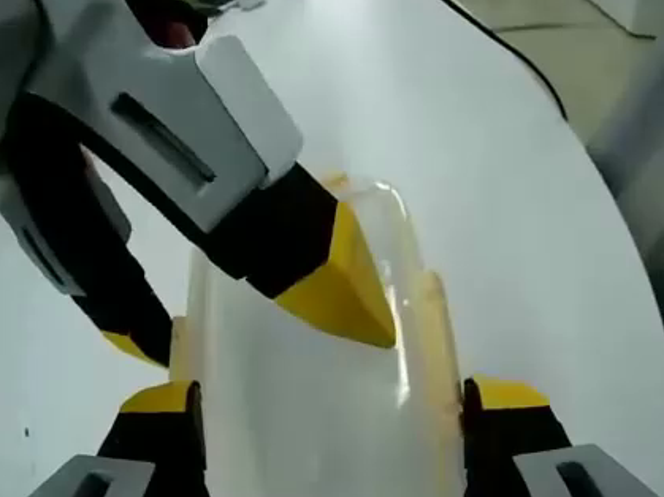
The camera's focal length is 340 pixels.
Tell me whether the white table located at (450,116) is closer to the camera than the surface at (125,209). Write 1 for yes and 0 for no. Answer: 1
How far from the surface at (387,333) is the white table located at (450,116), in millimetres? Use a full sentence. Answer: The white table located at (450,116) and the surface at (387,333) are 221 millimetres apart.
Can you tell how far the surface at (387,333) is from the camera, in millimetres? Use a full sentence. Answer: The distance between the lens and the surface at (387,333) is 95 millimetres.
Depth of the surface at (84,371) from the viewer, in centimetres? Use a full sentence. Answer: From where the picture was taken, the surface at (84,371) is about 23.8 centimetres away.
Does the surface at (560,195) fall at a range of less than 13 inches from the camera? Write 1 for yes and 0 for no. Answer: 1
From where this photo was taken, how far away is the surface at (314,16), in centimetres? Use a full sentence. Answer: The surface at (314,16) sits 41.4 centimetres from the camera.
